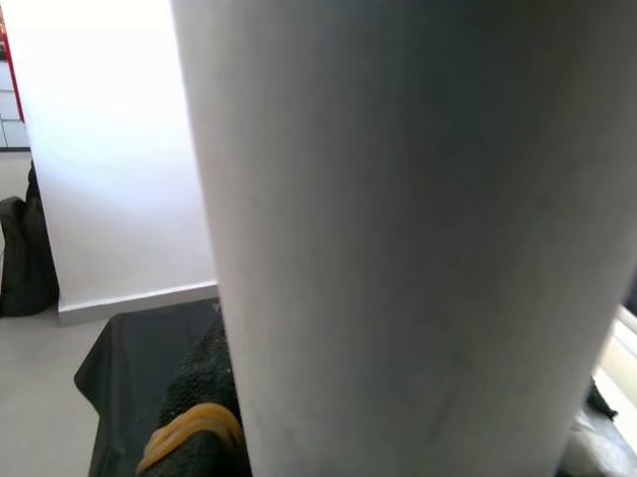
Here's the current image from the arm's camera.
From where the picture was taken, point 563,403 is about 60 millimetres away.
Point 497,463 lies at roughly 61 millimetres from the camera.
The distance from point 444,300 to point 563,403 is 29 millimetres.
The depth at point 567,378 is 58 millimetres.
